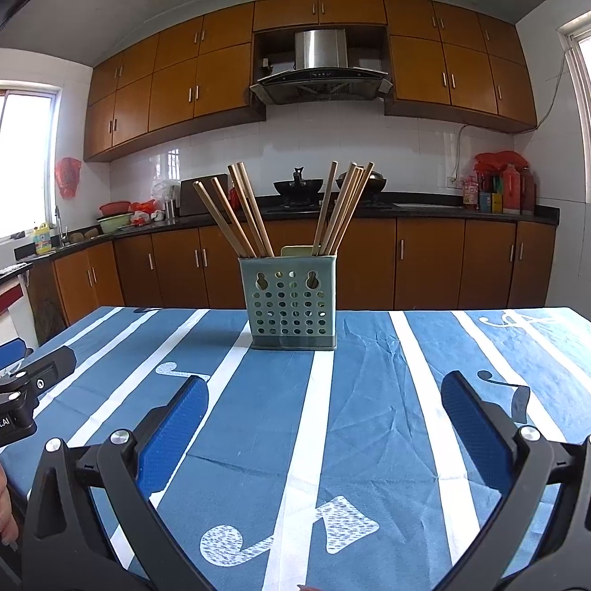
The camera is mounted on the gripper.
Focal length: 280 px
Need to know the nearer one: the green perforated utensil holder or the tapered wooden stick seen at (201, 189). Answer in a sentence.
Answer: Of the two, the green perforated utensil holder and the tapered wooden stick seen at (201, 189), the one nearest the camera is the tapered wooden stick.
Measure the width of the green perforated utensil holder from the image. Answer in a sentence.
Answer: The estimated width of the green perforated utensil holder is 5.0 inches.
